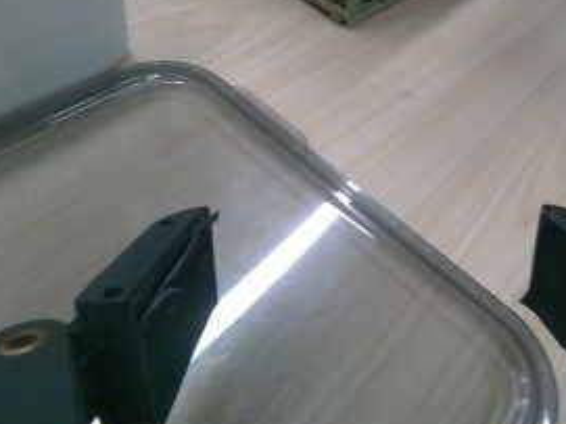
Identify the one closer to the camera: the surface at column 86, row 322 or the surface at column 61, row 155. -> It looks like the surface at column 86, row 322 is nearer.
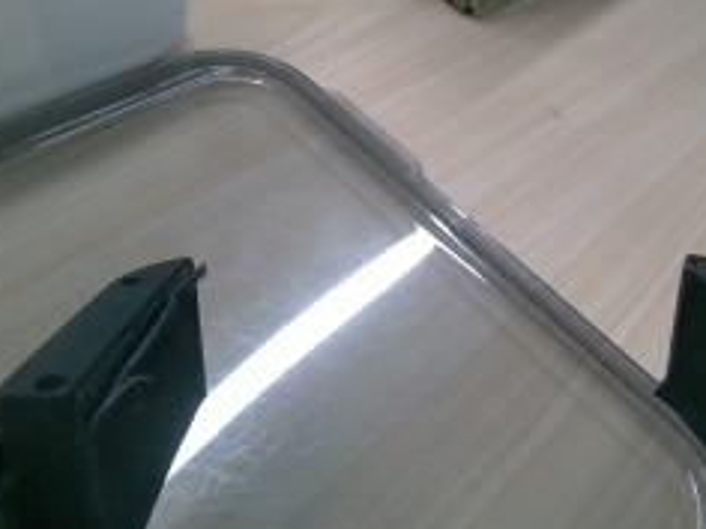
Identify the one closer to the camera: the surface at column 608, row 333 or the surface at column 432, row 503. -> It looks like the surface at column 432, row 503 is nearer.
